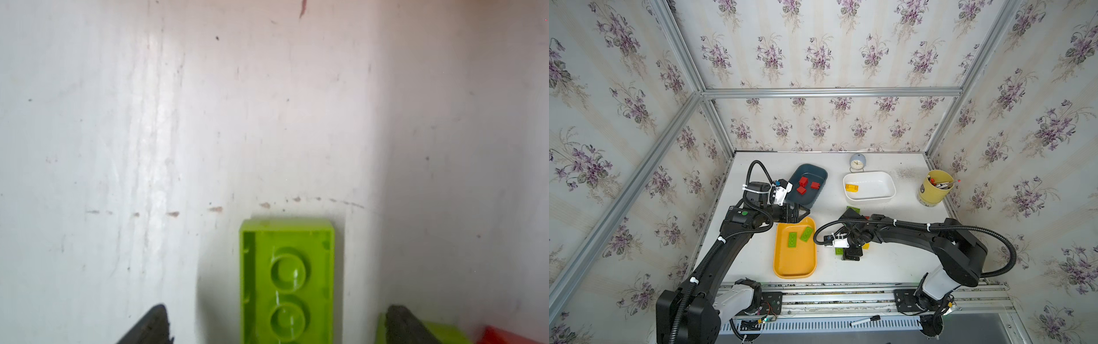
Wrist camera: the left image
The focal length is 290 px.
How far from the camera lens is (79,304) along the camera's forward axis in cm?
11.7

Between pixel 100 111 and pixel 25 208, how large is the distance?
0.045m

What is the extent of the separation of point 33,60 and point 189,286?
3.83 inches

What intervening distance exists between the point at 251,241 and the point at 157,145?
0.157ft

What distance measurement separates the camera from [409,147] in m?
0.110

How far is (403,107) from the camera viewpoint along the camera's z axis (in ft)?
0.355

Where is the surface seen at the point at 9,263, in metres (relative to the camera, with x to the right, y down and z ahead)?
(-0.102, 0.033, 0.115)

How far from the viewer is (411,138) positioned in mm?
110

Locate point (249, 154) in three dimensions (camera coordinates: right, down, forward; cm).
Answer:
(-0.9, -0.6, 11.0)

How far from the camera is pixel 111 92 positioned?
4.21 inches

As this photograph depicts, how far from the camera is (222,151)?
0.360 ft

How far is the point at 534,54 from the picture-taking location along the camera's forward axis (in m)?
0.106

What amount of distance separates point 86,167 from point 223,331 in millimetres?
79

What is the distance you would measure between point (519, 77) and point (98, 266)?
172 mm

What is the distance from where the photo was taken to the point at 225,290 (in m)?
0.117

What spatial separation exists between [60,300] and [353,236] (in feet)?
0.378

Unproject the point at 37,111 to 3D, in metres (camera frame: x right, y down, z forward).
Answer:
(-0.088, -0.021, 0.108)

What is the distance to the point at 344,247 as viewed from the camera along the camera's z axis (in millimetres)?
115
